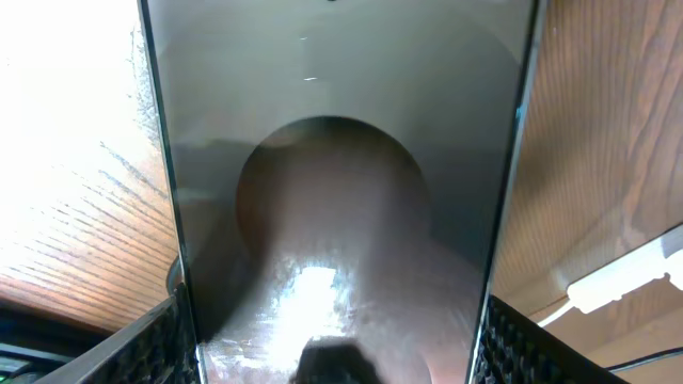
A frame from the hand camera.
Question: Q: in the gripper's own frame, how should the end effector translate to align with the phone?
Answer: The move is 0.3 cm to the left and 5.2 cm up.

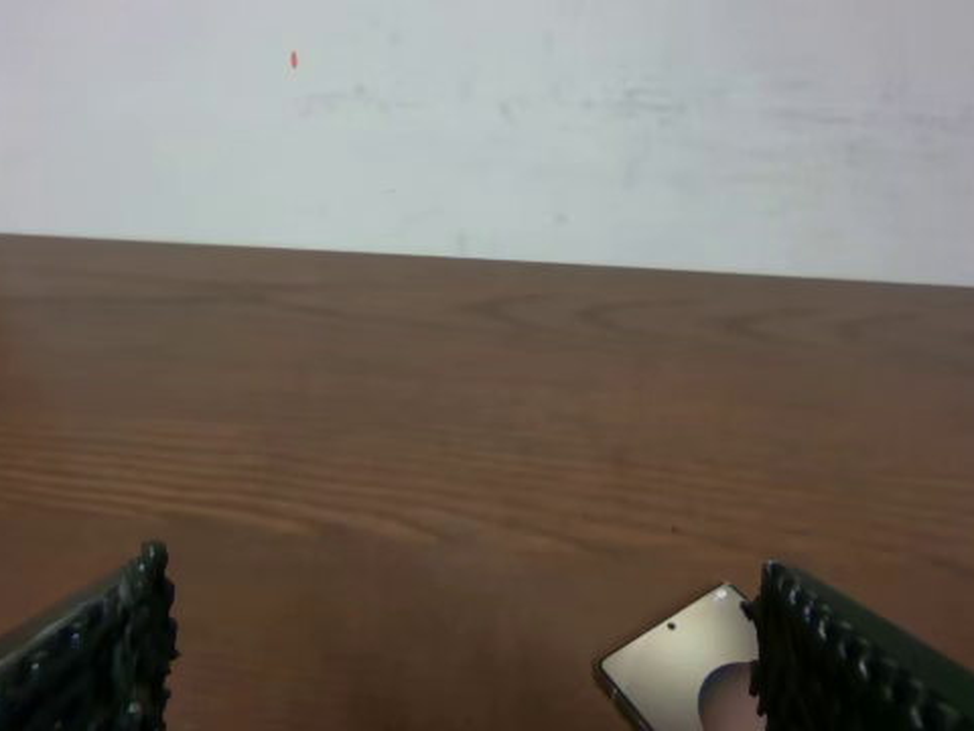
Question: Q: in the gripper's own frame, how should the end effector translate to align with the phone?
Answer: The move is 7.5 cm to the right and 14.9 cm down.

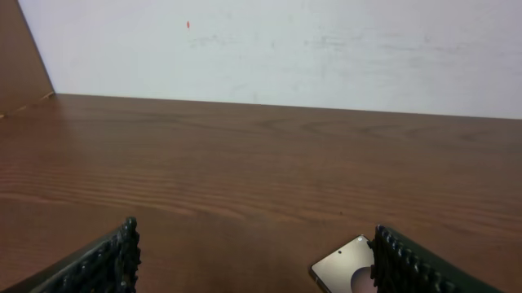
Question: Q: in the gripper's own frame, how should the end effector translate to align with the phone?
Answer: The move is 7.5 cm to the right and 15.0 cm down.

